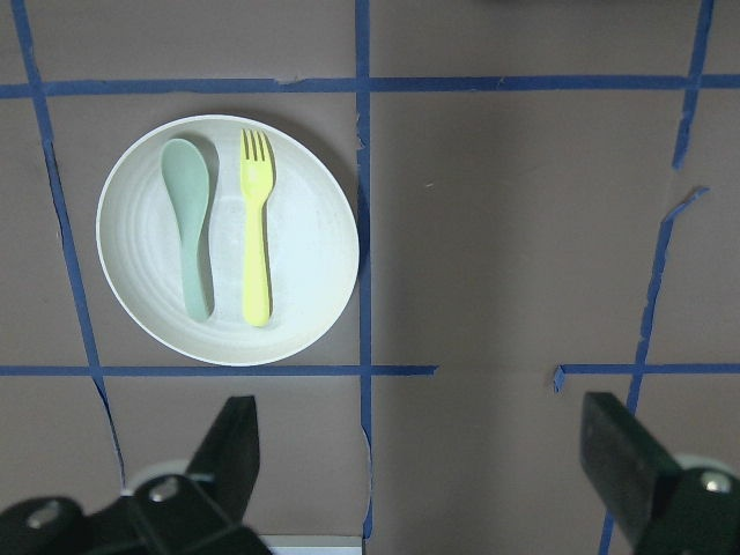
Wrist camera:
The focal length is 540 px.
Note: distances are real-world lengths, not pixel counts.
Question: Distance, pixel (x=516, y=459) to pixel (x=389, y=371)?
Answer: 15.3 cm

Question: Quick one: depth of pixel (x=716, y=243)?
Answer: 43.4 cm

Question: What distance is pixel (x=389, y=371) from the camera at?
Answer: 47.6 cm

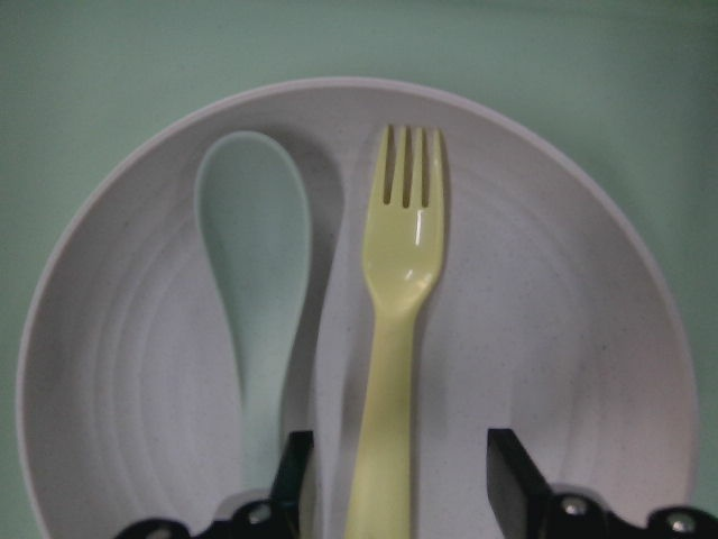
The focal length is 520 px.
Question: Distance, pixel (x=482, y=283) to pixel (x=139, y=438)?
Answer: 12.7 cm

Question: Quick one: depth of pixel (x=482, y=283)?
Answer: 16.7 cm

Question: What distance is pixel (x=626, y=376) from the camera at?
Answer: 15.5 cm

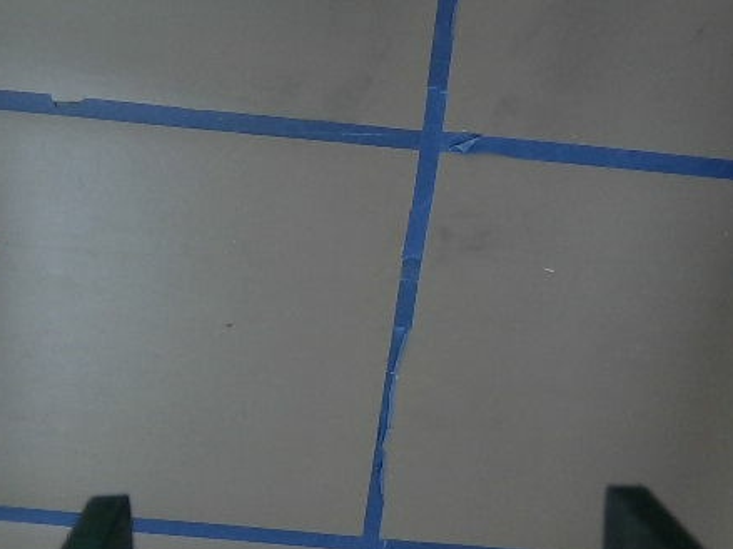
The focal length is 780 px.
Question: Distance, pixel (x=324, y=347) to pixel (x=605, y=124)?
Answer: 18.2 cm

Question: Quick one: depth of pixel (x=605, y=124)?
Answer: 39.0 cm

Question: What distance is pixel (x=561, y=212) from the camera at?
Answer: 40.3 cm

